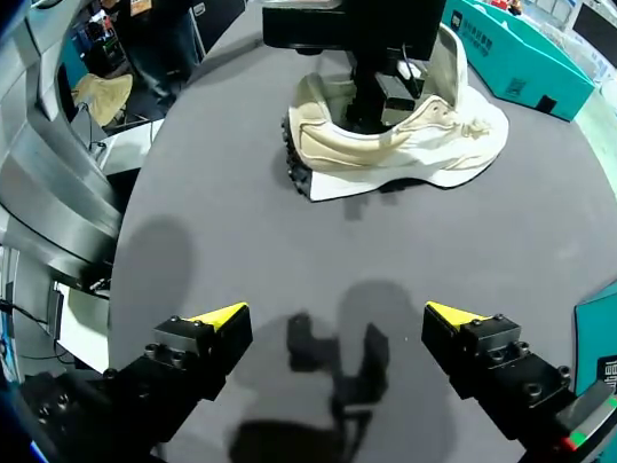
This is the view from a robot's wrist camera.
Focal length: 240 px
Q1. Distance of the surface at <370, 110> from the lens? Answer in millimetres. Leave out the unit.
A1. 185

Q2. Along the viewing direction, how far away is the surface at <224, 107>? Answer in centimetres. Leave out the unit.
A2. 34

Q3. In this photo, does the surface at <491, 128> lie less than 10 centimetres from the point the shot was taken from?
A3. No

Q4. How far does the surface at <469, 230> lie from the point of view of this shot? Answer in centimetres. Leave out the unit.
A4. 22

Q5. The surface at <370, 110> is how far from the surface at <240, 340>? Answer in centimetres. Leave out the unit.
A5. 19

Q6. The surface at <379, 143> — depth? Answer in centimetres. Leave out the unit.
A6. 19

